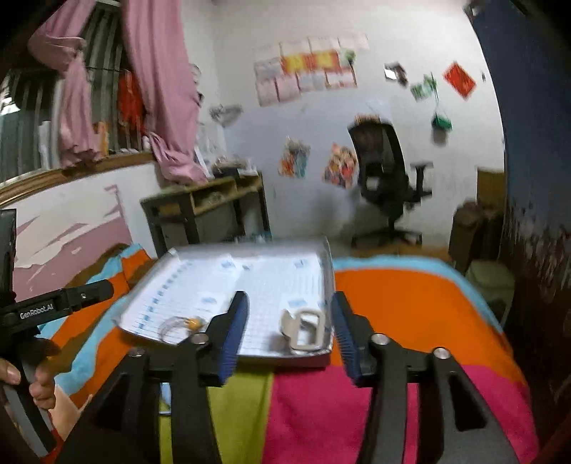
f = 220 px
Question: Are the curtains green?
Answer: No, they're pink.

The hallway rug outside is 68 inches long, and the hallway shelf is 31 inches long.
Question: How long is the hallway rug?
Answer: The hallway rug is 68 inches long.

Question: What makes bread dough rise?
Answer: Yeast

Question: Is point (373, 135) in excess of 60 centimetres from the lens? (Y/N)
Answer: Y

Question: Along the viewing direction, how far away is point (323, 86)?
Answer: 165.0 centimetres

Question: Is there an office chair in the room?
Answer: Yes, there is an office chair near the back wall.

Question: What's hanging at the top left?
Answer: Pink curtains

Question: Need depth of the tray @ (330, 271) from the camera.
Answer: 32.8 centimetres

